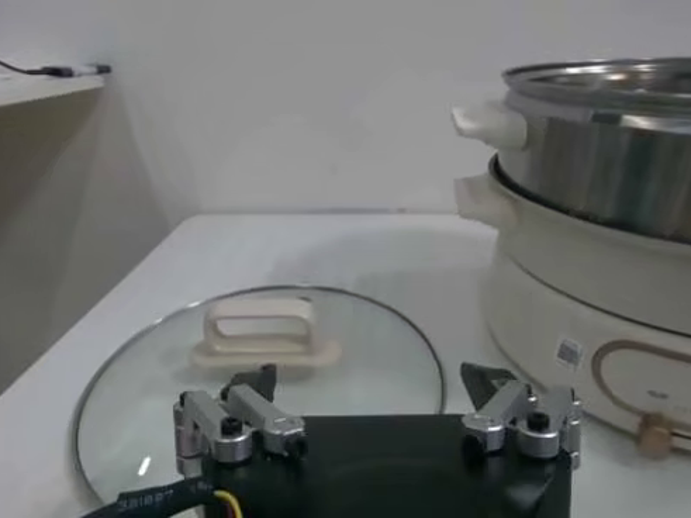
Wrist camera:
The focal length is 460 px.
Q1. In terms of distance to the camera, which is greater: the surface at (x=467, y=351) or the surface at (x=349, y=52)?
A1. surface at (x=349, y=52)

Q2. What distance is the lid at (x=356, y=352) from the camera at? Give it in millimetres. Roughly is fine. Digits only.
A2. 402

Q3. Work out how far the surface at (x=286, y=204) is from the camera's viewpoint. Give it in millimetres. Roughly is fine. Digits only.
A3. 713

Q4. What distance is the surface at (x=473, y=118) from the camera at? Give it in millimetres. Roughly is fine. Digits only.
A4. 328

Q5. Estimate how far from the lens the surface at (x=510, y=133) is. Give it in millimetres. Roughly is fine. Digits only.
A5. 311

Q6. How far from the camera would you say the surface at (x=486, y=87) is? Give it in millimetres. Roughly is fine. Digits only.
A6. 614

